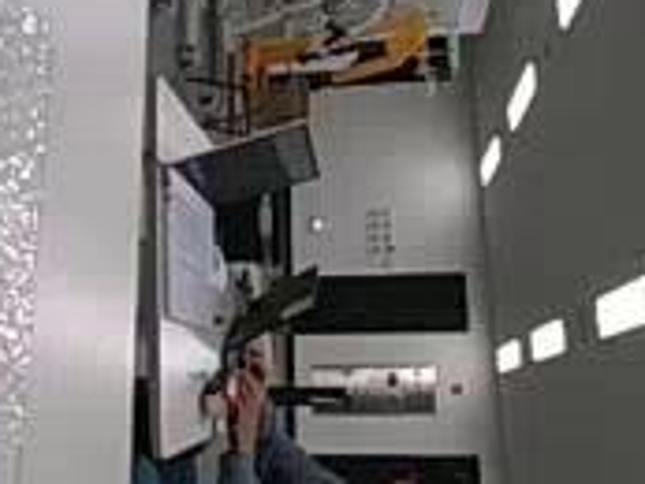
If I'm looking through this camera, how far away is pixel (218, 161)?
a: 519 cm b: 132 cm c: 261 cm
b
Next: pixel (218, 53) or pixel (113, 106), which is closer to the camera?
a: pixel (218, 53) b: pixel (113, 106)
b
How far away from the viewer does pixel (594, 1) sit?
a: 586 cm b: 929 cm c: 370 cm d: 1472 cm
a
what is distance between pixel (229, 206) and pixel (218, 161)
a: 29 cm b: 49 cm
b
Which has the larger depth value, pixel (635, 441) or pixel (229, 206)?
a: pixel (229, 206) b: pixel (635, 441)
b
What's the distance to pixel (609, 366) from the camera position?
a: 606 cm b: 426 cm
a
